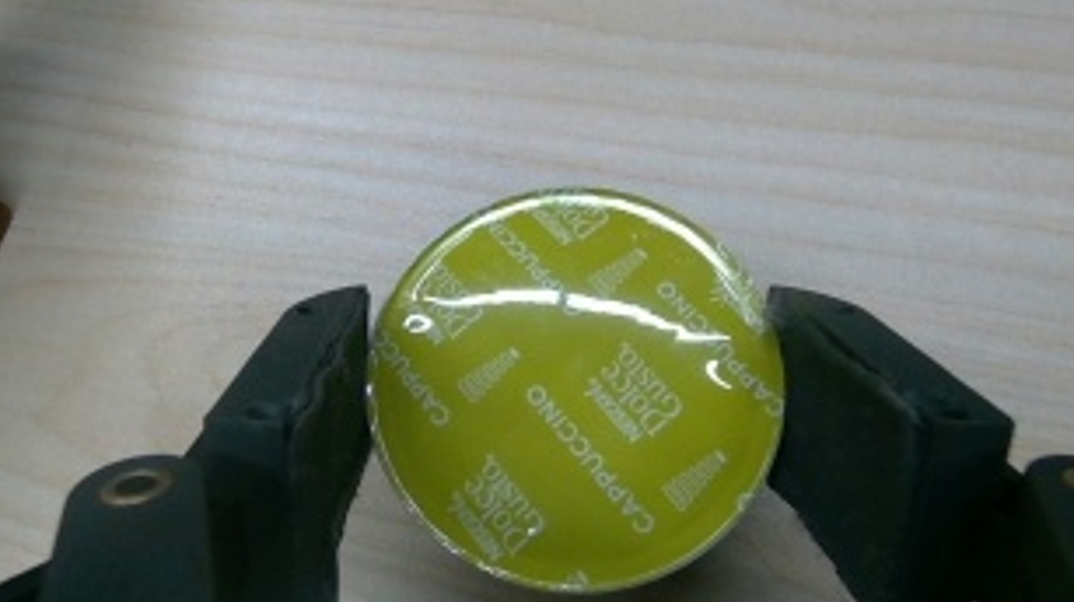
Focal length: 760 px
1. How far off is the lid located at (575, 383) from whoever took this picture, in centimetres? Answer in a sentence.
Relative to the camera, the lid located at (575, 383) sits at a depth of 8.3 centimetres.
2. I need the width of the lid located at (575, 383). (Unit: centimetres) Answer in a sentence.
The real-world width of the lid located at (575, 383) is close to 4.5 centimetres.
